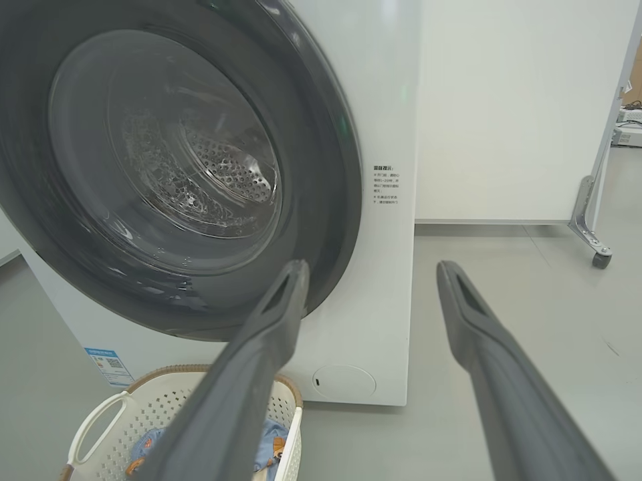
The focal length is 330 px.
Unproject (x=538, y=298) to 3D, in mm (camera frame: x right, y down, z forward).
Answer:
(576, 154, 800)

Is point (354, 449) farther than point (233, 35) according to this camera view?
Yes

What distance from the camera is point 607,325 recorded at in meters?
0.689

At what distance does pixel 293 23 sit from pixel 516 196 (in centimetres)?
96.1

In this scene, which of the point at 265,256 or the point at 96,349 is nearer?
the point at 265,256

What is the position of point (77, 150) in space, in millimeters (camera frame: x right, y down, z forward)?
(-309, -113, 452)

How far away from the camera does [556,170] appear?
0.937 meters

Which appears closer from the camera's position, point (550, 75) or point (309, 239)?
point (309, 239)

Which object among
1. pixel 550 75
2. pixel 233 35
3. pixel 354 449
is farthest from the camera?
pixel 550 75

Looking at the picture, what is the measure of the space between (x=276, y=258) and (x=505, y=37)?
845 mm

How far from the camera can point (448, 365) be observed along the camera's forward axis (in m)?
0.655

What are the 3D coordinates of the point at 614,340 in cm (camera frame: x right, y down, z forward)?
(66.7, 22.5, 64.5)

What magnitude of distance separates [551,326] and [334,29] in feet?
2.555

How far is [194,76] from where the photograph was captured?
1.257 ft

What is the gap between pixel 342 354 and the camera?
51.6 cm

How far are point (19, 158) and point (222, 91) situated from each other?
27.1 cm

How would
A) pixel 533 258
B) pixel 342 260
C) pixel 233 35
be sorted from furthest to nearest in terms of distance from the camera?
pixel 533 258, pixel 342 260, pixel 233 35

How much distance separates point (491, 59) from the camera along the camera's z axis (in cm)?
83.8

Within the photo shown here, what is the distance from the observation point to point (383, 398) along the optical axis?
559mm

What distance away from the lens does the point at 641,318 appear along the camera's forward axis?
687 mm

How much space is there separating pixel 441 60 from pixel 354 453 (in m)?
0.941

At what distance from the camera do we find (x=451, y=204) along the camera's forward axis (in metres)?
1.041

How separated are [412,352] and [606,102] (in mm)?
875
